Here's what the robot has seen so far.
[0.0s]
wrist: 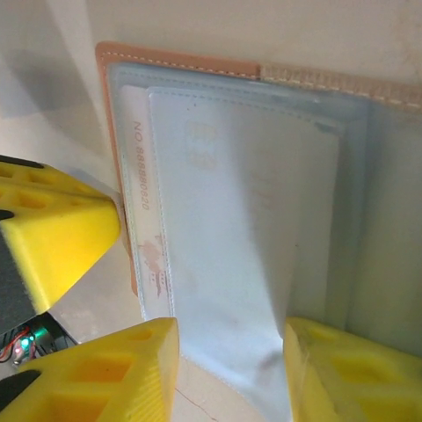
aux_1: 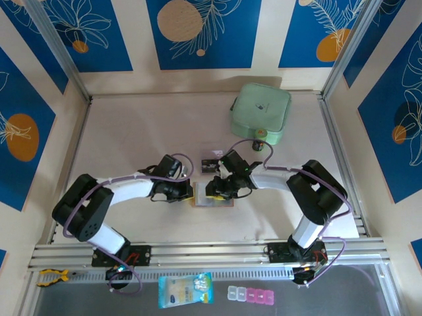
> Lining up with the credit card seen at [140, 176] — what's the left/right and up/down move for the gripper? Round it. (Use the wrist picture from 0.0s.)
Left: 0.03 metres, up: 0.03 metres
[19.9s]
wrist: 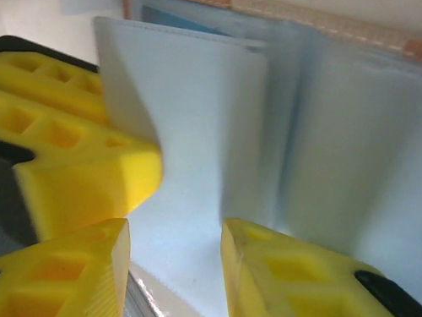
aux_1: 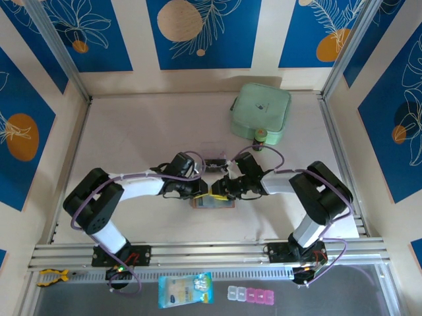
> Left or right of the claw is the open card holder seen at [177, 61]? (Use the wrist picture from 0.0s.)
Left
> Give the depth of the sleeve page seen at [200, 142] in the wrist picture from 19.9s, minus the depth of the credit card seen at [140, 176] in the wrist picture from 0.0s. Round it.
-0.03 metres
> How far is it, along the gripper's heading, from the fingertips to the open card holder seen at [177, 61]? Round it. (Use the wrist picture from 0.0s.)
Roughly 0.03 metres
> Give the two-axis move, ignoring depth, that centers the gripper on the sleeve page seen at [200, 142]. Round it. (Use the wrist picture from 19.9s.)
Right: 0.01 metres, up: 0.03 metres
